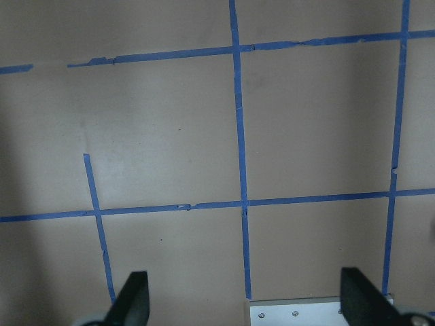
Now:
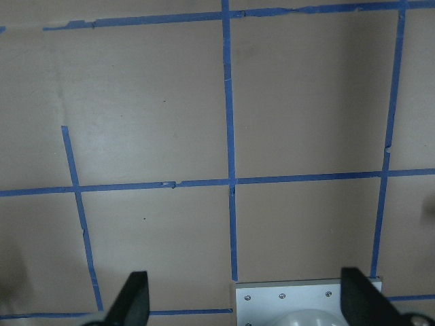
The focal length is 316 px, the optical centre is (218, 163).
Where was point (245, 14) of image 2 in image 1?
[254, 48]
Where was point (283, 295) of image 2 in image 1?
[296, 313]
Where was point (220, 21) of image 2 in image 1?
[231, 55]
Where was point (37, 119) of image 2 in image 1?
[61, 148]
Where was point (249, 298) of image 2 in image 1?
[262, 316]
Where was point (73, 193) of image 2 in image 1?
[93, 217]
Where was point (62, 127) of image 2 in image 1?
[84, 155]
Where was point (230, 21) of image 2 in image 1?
[240, 54]
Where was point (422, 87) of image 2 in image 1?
[425, 111]
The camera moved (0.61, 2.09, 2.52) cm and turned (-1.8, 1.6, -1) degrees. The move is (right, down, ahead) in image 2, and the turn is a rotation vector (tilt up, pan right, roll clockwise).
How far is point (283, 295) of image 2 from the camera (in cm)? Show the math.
Same point in image 1: (296, 313)
Lens distortion: small
Without the rotation = (296, 313) rotated by (1.8, -1.6, 1) degrees = (283, 301)
Disparity in y = 301 − 295 = 6 px, too small to triangulate
Depth by eye ≈ 55.0 cm
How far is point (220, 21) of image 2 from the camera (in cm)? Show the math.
Same point in image 1: (231, 55)
Lens distortion: small
Without the rotation = (231, 55) rotated by (1.8, -1.6, 1) degrees = (224, 44)
Disparity in y = 44 − 21 = 23 px
Pixels from centre = 44 − 163 = -119 px
Depth = (focal length × move down − pixels from centre × move ahead) ÷ disparity = (316 × 2.09 − (-119) × 2.52) ÷ 23 = (660.44 − (-299.88)) ÷ 23 = 960.32 ÷ 23 = 41.8 cm
